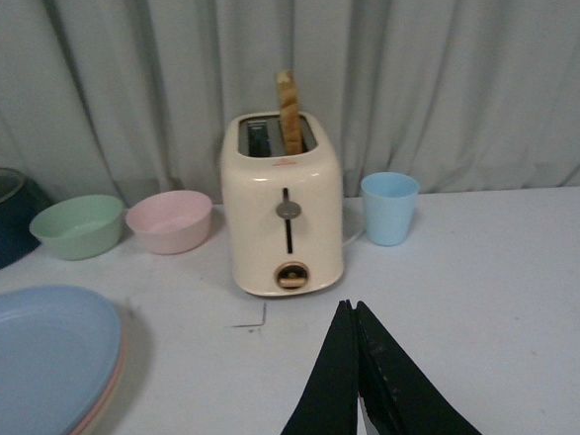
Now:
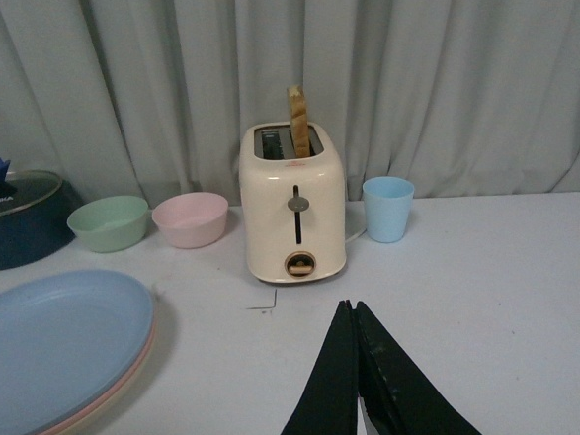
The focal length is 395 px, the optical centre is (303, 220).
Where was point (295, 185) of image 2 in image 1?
[285, 187]
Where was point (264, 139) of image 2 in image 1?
[250, 132]
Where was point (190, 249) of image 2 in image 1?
[170, 255]
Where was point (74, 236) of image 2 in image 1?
[38, 243]
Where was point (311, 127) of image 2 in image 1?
[303, 117]
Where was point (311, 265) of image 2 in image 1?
[304, 277]
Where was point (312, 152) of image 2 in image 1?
[304, 147]
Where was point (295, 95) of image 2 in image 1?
[285, 82]
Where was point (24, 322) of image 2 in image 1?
out of view
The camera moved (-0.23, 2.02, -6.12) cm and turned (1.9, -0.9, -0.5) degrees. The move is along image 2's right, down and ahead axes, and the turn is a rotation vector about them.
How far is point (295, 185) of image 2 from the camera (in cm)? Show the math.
In image 1: (285, 187)
Lens distortion: small
With the camera's turn undone = (285, 187) rotated by (-1.9, 0.9, 0.5) degrees = (291, 200)
Shift in y = 200 − 185 = 15 px
Pixels from centre = 200 − 220 = -20 px
Depth = (focal length × move down − pixels from centre × move ahead) ÷ shift = (395 × 2.02 − (-20) × (-6.12)) ÷ 15 = (797.9 − 122.4) ÷ 15 = 675.5 ÷ 15 = 45.0 cm
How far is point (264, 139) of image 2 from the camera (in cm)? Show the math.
In image 1: (250, 132)
Lens distortion: small
With the camera's turn undone = (250, 132) rotated by (-1.9, 0.9, 0.5) degrees = (257, 145)
Shift in x = 257 − 264 = -7 px, too small to triangulate
Depth by eye ≈ 56.2 cm
